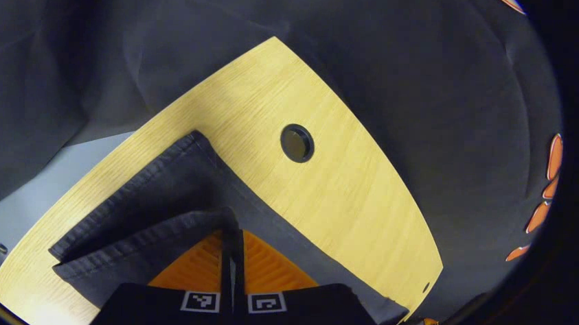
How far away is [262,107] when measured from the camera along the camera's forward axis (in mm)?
272

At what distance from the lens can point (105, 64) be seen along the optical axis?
0.369 m

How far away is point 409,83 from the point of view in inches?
11.82

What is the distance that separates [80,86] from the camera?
1.191 feet

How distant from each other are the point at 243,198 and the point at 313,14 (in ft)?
1.081

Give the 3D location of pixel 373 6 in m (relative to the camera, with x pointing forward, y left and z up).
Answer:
(0.224, -0.143, 0.240)

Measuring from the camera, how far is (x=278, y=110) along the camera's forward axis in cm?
28.8

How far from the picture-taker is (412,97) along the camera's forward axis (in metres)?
0.317

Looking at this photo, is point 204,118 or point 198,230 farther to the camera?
point 204,118

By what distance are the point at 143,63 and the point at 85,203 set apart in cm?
48.6

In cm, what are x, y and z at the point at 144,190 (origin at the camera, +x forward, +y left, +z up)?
(16.6, 12.8, -3.3)

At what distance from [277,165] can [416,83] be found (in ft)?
0.881

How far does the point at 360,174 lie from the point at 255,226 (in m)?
0.214

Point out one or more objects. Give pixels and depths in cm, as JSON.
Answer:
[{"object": "wooden worktop", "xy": [343, 190], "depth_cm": 33.1}, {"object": "jeans", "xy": [178, 190], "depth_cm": 18.7}]

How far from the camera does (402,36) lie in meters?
0.242

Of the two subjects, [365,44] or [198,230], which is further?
[365,44]

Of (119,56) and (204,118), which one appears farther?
(119,56)

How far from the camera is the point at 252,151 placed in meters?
0.250
